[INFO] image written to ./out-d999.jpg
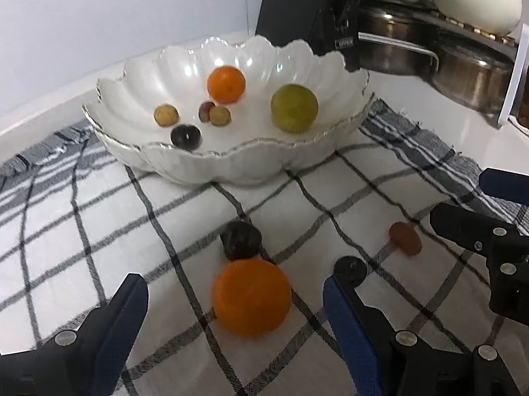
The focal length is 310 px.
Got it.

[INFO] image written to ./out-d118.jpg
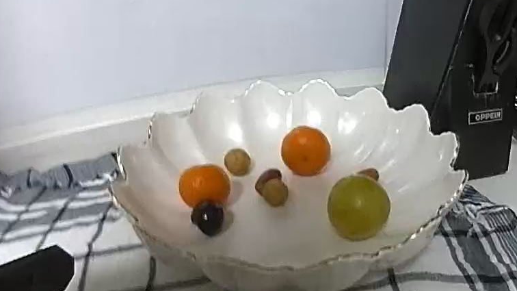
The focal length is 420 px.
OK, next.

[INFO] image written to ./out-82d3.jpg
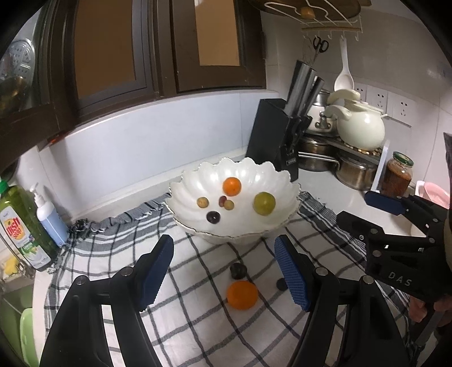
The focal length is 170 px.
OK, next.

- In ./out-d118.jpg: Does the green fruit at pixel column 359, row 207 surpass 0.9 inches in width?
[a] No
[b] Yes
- b
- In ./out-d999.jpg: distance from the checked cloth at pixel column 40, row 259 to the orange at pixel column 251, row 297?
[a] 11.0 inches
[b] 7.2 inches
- b
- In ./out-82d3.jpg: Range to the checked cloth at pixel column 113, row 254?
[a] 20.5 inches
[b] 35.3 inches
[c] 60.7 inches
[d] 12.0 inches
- d
